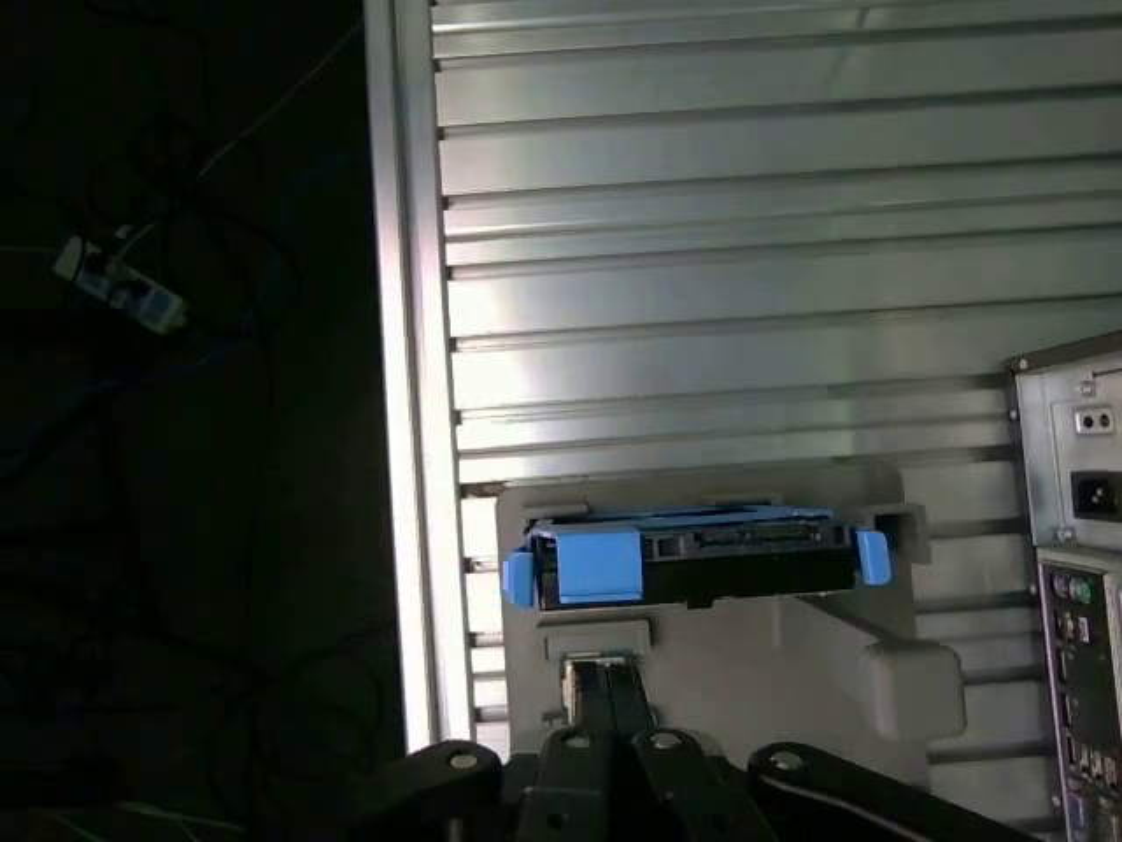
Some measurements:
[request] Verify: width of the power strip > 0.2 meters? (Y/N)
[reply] N
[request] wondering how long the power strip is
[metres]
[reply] ~0.235 meters
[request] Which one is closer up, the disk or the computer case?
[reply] the disk
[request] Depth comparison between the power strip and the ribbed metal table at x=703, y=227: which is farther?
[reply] the power strip
